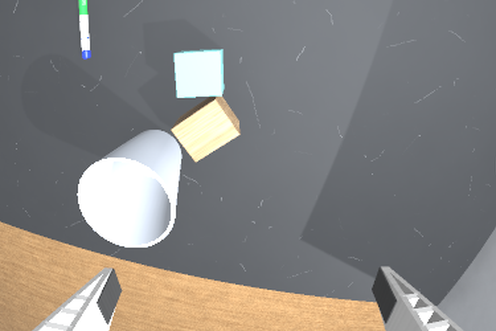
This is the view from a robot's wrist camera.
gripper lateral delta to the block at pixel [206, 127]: left: 0.03 meters
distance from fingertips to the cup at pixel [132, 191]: 0.22 meters
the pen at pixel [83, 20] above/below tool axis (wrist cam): up: 0.12 meters
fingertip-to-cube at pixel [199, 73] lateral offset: left: 0.04 meters
